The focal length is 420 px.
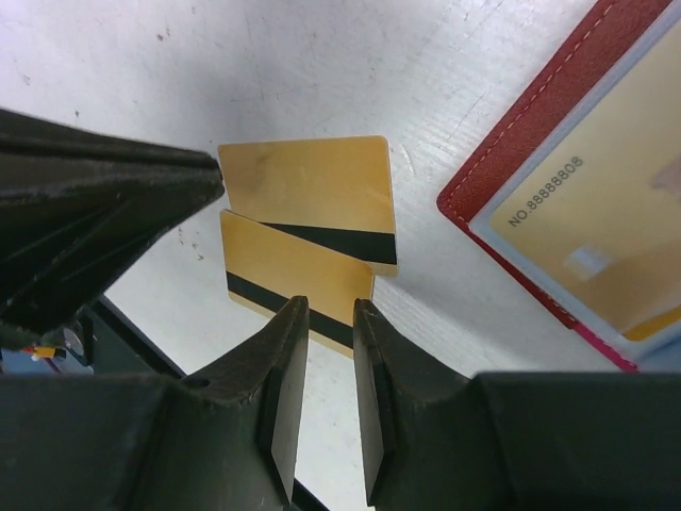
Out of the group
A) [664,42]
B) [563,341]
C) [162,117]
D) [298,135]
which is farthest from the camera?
[162,117]

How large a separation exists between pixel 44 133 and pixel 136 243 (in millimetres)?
45

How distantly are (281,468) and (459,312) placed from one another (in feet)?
0.31

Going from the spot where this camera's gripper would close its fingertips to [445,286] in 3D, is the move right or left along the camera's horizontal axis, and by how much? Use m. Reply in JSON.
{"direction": "right", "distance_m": 0.042}

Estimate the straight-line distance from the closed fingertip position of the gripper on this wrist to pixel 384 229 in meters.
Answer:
0.04

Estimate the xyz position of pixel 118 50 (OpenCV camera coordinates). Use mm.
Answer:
(-106, -98, 200)

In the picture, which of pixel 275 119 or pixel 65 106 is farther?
pixel 65 106

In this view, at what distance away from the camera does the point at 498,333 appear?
0.482 feet

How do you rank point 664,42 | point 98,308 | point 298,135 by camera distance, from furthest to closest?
1. point 98,308
2. point 298,135
3. point 664,42

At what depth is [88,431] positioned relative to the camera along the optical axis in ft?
0.10

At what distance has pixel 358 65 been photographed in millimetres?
136

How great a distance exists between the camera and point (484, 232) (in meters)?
0.12

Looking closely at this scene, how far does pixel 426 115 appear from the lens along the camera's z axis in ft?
0.43

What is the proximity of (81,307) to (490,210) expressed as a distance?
13.6 cm

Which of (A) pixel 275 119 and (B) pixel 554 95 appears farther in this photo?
(A) pixel 275 119

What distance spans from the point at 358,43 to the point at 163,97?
0.11 meters

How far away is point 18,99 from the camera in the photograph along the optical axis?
275mm

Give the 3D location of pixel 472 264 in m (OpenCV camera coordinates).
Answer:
(0.046, 0.004, 0.142)

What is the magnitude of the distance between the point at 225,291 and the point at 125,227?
9.6cm

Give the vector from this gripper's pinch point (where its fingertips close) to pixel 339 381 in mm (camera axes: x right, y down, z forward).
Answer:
(4, 44, 57)

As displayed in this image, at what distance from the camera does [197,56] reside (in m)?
0.17

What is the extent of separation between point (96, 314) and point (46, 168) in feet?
0.92

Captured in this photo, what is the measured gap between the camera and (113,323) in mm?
346

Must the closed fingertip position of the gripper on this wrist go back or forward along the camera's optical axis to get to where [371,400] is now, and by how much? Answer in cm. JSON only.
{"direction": "back", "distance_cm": 7.0}

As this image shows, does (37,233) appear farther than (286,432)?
Yes

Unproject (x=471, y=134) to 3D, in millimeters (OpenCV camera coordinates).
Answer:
(40, -36, 126)

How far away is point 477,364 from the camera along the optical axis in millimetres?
157
